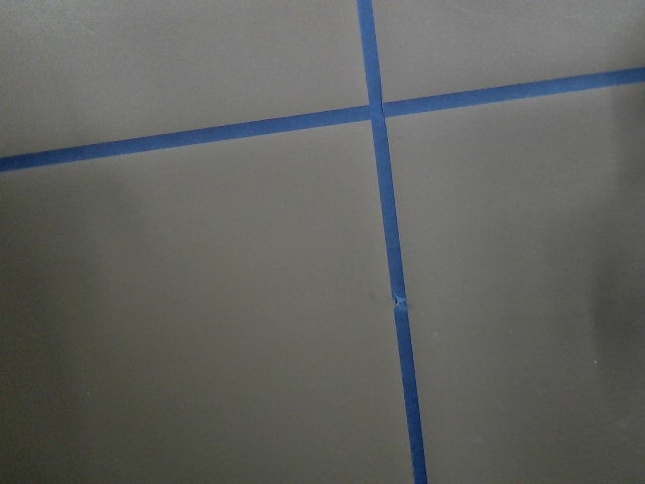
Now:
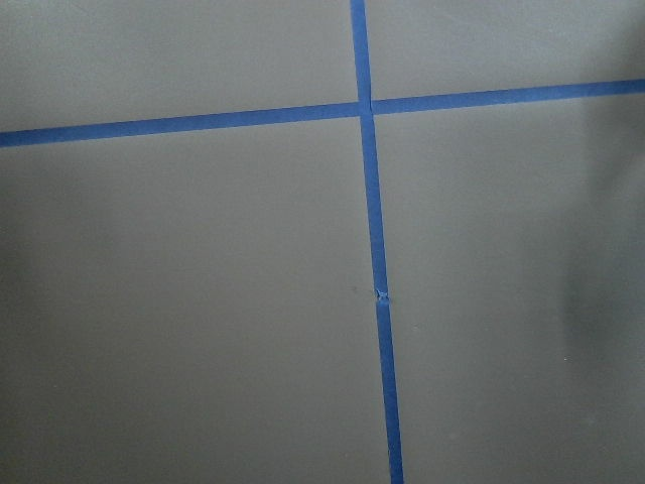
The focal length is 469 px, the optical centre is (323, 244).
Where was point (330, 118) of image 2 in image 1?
[340, 123]
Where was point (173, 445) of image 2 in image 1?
[201, 448]
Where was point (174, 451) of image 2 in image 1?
[202, 453]
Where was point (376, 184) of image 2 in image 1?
[390, 188]
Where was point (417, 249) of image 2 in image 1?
[435, 253]
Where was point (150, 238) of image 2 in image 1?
[169, 251]
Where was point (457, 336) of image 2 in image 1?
[478, 340]
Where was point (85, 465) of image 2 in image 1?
[120, 466]
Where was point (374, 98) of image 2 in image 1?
[385, 100]
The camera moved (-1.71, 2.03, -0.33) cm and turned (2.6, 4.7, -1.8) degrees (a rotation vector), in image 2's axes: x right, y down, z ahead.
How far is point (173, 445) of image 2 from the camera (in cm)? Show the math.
In image 1: (201, 448)
Lens distortion: small
Corrected for the turn = (201, 448) rotated by (-2.6, -4.7, 1.8) degrees = (149, 475)
Disparity in y = 475 - 445 = 30 px
Pixels from centre = 475 - 244 = 231 px
Depth = (focal length × move down - pixels from centre × move ahead) / disparity = (469 × 2.03 - 231 × (-0.33)) / 30 = (952.07 - (-76.23)) / 30 = 1028.3 / 30 = 34.3 cm
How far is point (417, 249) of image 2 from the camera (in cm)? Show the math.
In image 1: (435, 253)
Lens distortion: small
Corrected for the turn = (435, 253) rotated by (-2.6, -4.7, 1.8) degrees = (395, 277)
Disparity in y = 277 - 249 = 28 px
Pixels from centre = 277 - 244 = 33 px
Depth = (focal length × move down - pixels from centre × move ahead) / disparity = (469 × 2.03 - 33 × (-0.33)) / 28 = (952.07 - (-10.89)) / 28 = 962.96 / 28 = 34.4 cm
